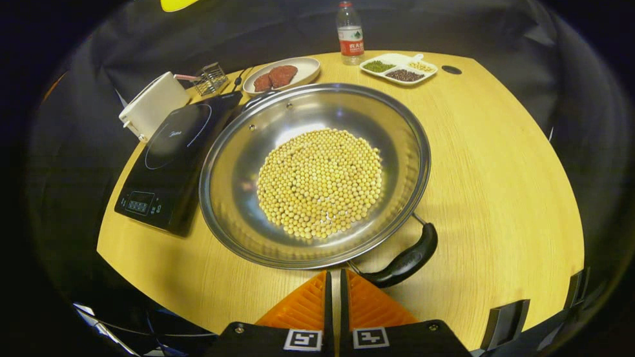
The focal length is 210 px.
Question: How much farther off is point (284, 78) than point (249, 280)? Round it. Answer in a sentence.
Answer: My estimate is 23 cm.

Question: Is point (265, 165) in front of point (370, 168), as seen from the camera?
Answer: No

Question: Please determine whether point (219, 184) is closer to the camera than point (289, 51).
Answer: Yes

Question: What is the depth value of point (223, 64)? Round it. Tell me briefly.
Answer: Close to 57 cm.

